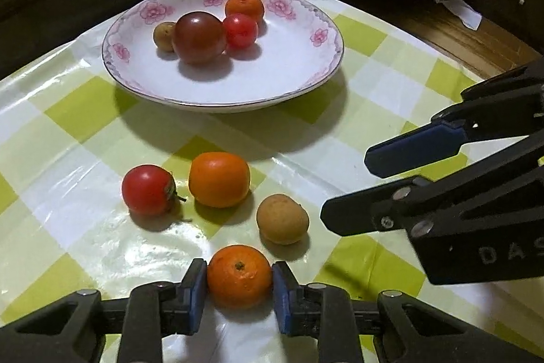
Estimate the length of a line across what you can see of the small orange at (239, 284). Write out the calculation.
Physical size ≈ 2.7 cm
Edge pixels: (239, 244), (239, 308)
Apparent size = 308 − 244 = 64 px
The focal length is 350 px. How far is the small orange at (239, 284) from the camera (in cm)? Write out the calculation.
Distance = focal length × physical size / apparent size = 350 × 2.7 / 64 = 14.8 cm
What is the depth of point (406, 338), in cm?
6.7
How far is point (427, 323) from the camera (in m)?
0.077
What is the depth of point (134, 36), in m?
0.259
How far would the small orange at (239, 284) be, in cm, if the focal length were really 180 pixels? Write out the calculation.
Distance = focal length × physical size / apparent size = 180 × 2.7 / 64 = 7.6 cm
